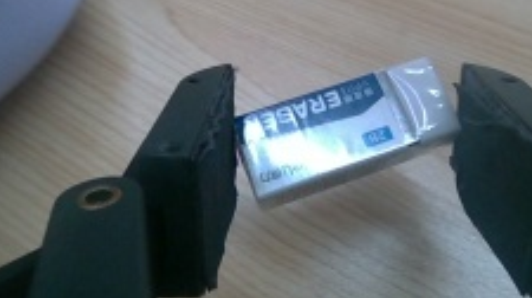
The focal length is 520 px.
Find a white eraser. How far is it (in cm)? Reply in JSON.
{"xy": [353, 128], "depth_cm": 9.4}
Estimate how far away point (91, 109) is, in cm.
15.3
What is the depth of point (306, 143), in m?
0.09
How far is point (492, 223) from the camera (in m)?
0.09
